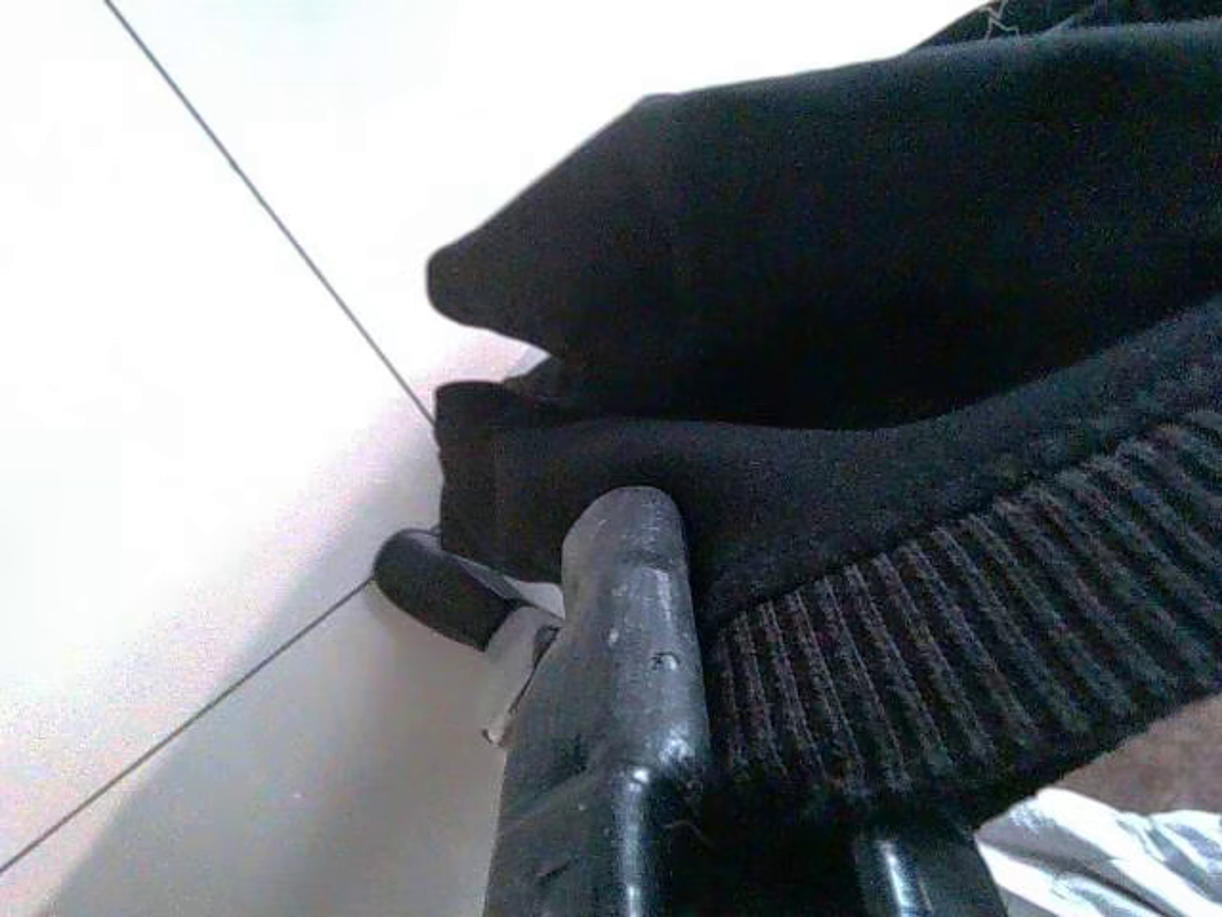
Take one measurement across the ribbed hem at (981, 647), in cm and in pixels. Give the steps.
Actual size ~ 2.1 cm
Opposite edges: (929, 530), (1043, 784)
Size in pixels = sqrt((1043 - 929)**2 + (784 - 530)**2) = 278 px
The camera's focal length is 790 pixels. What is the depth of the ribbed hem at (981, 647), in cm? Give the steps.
Depth = focal length * actual size / size in pixels = 790 * 2.1 / 278 = 6.0 cm
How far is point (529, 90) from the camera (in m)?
0.64
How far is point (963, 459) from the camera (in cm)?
7.2
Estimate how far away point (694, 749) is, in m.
0.06
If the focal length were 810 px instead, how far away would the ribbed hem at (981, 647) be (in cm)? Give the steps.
Depth = focal length * actual size / size in pixels = 810 * 2.1 / 278 = 6.1 cm
